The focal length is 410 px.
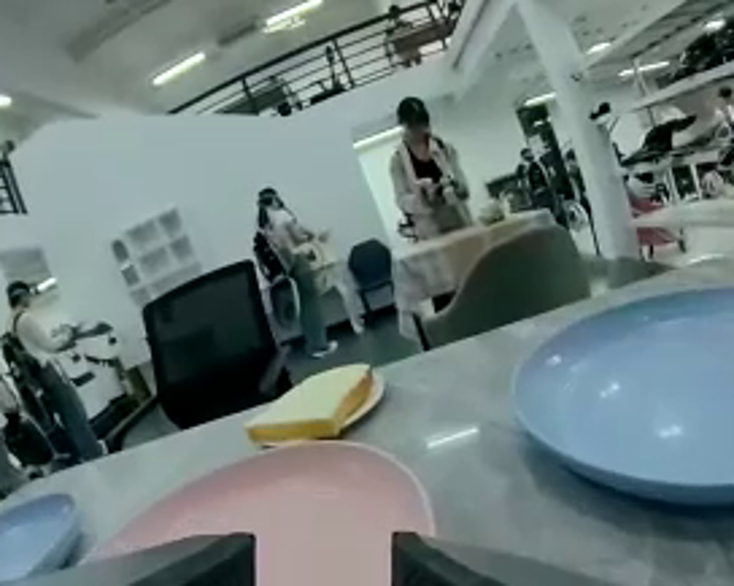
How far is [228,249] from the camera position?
396.7 cm

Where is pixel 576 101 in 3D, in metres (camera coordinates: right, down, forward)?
(1.633, -1.495, 2.939)

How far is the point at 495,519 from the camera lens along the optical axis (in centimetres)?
20.5

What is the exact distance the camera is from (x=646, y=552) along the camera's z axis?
0.485ft

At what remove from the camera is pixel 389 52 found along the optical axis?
5.434m

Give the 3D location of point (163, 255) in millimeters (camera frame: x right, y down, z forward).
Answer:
(-2092, -423, 3904)

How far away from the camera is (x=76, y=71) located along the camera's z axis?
18.702 feet

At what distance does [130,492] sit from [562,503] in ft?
1.406

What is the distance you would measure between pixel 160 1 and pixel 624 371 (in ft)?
25.551

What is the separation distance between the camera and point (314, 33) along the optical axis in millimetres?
7484

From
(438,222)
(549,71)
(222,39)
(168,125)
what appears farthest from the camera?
(222,39)

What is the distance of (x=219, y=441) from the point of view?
1.452 ft

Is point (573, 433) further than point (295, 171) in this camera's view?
No

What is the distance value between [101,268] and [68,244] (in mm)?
526

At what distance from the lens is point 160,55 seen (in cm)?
672.9

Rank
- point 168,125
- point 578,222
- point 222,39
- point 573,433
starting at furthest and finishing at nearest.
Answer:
point 222,39, point 578,222, point 168,125, point 573,433

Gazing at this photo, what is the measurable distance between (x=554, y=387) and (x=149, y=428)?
3.639 meters

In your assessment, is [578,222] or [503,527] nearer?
[503,527]

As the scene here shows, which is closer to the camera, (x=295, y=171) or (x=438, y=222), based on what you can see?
(x=438, y=222)

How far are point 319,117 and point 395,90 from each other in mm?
1725

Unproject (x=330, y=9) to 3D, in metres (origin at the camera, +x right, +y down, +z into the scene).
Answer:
(-0.597, -5.670, 7.375)

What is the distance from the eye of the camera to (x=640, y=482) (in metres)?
0.160

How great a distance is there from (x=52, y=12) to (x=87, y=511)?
7249 millimetres
